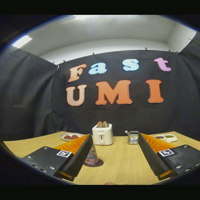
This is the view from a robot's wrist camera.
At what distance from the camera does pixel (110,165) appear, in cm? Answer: 32.3 cm.
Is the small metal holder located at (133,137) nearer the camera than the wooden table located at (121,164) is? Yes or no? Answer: No.
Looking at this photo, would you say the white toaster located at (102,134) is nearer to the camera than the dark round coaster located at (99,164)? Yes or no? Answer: No.
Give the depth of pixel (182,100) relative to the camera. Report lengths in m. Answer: 0.729 m.
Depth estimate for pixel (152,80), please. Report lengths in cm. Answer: 88.3 cm.
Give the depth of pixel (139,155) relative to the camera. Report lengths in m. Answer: 0.374 m.
